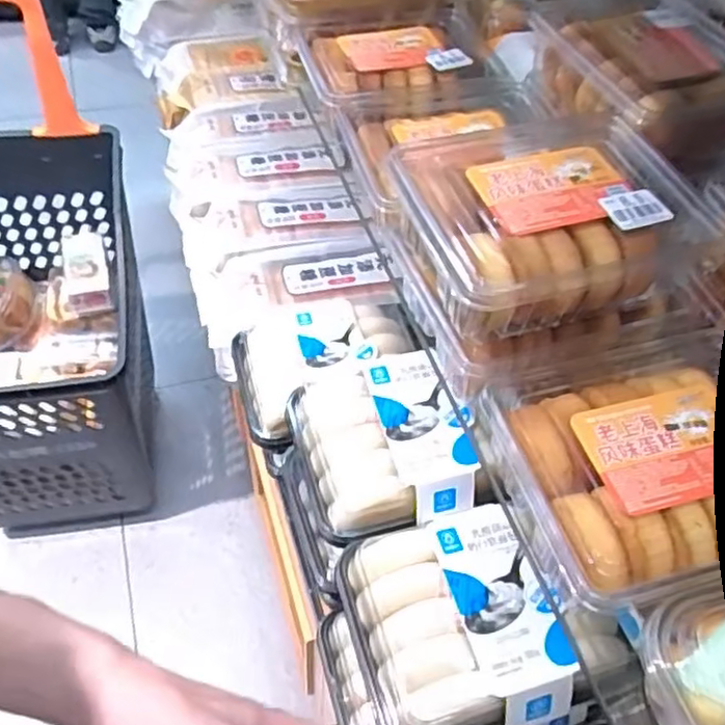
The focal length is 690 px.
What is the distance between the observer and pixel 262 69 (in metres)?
1.121

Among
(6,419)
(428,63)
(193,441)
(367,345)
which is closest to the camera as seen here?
(428,63)

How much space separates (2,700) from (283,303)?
22.22 inches

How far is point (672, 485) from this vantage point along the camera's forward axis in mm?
387

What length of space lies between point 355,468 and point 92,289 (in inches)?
30.43

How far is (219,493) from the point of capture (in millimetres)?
1394

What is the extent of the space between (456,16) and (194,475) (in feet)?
3.353

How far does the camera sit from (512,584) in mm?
503

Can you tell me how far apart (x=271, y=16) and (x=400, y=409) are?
0.504 meters

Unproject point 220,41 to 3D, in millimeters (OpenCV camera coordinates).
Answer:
(-235, -532, 1149)

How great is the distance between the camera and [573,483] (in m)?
0.406

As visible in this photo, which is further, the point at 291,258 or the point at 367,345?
the point at 291,258

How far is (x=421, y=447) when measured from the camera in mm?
573

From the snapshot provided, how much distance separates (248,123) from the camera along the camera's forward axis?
1021 mm

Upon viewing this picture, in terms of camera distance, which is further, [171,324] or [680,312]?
[171,324]

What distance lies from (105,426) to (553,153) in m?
0.886

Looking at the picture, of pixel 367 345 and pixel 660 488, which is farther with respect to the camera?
pixel 367 345

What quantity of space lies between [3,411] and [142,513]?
413 mm

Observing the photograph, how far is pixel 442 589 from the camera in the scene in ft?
1.654

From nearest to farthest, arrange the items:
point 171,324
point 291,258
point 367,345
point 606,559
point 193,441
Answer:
1. point 606,559
2. point 367,345
3. point 291,258
4. point 193,441
5. point 171,324

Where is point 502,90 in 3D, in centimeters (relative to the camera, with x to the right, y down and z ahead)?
(12.8, -24.8, 63.4)

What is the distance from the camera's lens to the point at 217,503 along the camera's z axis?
137.9 cm

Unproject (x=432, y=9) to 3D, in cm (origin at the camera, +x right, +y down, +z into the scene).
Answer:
(7.4, -37.1, 73.0)
